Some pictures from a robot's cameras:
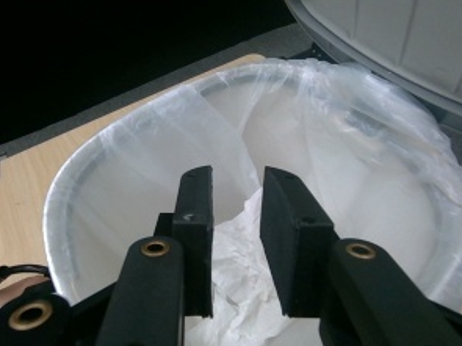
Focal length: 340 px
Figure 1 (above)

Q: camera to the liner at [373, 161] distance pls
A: 8.8 inches
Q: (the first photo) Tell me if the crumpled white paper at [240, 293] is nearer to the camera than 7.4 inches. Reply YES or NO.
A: NO
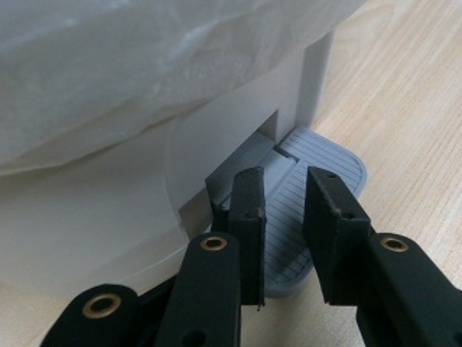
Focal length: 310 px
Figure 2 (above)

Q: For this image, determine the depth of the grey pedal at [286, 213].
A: 3.9 inches
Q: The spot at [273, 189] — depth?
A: 4.2 inches
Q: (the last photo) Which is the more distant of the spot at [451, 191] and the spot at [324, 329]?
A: The spot at [451, 191]
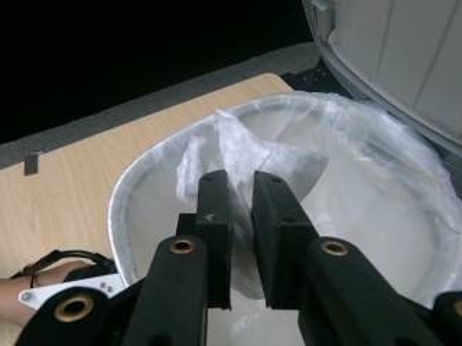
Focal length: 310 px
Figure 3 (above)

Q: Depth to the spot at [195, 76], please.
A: 58.8 inches
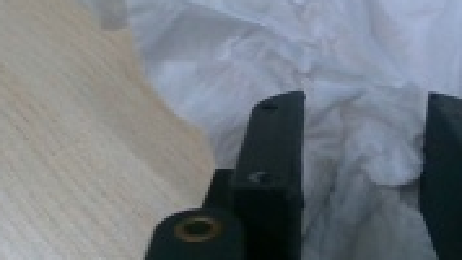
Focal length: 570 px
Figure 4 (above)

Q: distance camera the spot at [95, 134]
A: 5.0 inches
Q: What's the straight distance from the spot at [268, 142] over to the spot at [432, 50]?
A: 1.7 inches
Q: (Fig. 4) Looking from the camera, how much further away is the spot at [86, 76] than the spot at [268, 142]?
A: 2.2 inches
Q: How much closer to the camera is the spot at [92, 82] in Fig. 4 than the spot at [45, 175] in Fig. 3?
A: 14.6 inches
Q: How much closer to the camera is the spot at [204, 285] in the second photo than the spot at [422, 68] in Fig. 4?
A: 1.7 inches
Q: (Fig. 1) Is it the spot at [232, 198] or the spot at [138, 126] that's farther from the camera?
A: The spot at [232, 198]
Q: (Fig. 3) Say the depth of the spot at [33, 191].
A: 19.1 inches
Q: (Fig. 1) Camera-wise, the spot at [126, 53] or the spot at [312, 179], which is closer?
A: The spot at [312, 179]
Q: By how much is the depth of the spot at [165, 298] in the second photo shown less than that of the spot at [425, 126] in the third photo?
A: 6.0 inches
